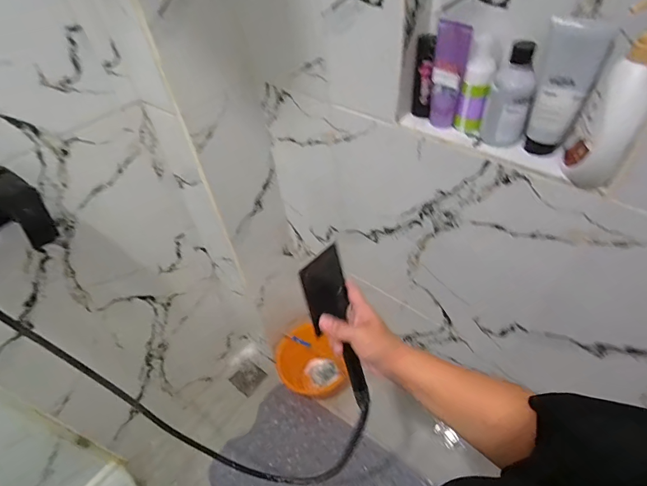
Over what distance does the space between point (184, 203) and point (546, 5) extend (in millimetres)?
849

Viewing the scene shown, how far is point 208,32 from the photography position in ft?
2.403

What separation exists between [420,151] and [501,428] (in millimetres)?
459

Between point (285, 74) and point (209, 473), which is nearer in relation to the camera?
point (285, 74)

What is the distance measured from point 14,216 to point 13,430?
663 mm

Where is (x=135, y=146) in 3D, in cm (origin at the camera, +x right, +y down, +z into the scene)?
(-40.4, -20.7, 85.7)

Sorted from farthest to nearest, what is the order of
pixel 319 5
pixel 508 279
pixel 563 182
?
pixel 508 279
pixel 319 5
pixel 563 182

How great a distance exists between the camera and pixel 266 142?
95.7cm

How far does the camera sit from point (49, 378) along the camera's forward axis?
0.937 metres

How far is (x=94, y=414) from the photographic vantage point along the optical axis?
1.064 meters

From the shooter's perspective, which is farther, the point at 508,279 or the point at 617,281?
the point at 508,279

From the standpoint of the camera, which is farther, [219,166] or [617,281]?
[219,166]

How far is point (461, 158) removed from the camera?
62.7 cm

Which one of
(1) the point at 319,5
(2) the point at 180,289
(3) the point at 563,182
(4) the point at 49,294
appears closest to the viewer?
(3) the point at 563,182

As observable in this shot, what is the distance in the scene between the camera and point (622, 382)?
0.670 metres

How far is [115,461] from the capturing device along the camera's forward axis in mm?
1203

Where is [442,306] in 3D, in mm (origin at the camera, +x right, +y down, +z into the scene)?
(289, 154, 909)

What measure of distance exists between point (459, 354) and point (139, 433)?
3.185 feet

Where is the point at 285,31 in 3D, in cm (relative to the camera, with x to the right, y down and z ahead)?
(-6.8, -39.0, 72.3)

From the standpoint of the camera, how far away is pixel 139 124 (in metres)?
0.846

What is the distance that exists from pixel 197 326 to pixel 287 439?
498 millimetres

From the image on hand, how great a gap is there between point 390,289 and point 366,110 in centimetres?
49.0

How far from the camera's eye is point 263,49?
0.793m
